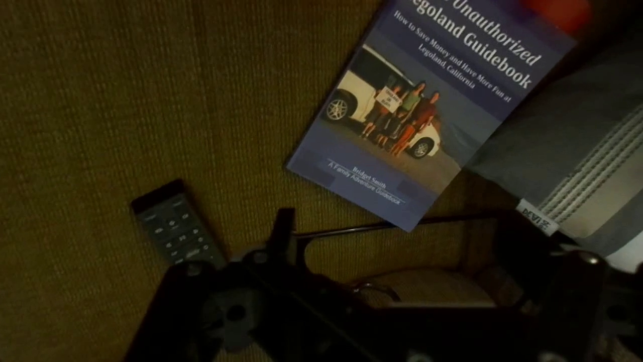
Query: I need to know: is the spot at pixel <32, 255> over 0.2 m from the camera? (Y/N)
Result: Y
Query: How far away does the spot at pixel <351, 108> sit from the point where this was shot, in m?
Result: About 0.332 m
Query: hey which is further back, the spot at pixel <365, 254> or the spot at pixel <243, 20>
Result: The spot at pixel <365, 254>
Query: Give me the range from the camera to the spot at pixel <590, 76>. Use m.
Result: About 0.369 m
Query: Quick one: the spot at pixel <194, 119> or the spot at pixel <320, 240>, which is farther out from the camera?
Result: The spot at pixel <320, 240>
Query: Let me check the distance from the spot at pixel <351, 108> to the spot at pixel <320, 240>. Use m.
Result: About 0.143 m
